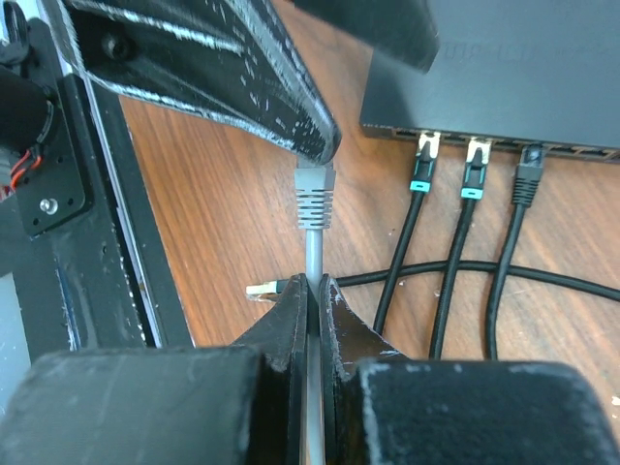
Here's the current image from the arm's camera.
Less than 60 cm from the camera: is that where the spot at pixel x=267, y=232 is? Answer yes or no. Yes.
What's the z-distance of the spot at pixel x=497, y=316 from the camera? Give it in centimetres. Approx. 22.1 cm.
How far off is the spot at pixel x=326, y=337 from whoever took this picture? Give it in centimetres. Approx. 9.1 cm.
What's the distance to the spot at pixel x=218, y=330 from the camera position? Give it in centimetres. Approx. 27.2 cm.
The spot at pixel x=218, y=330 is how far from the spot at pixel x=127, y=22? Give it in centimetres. Approx. 21.2 cm.
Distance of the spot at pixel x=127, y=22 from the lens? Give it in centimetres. Approx. 10.2 cm.
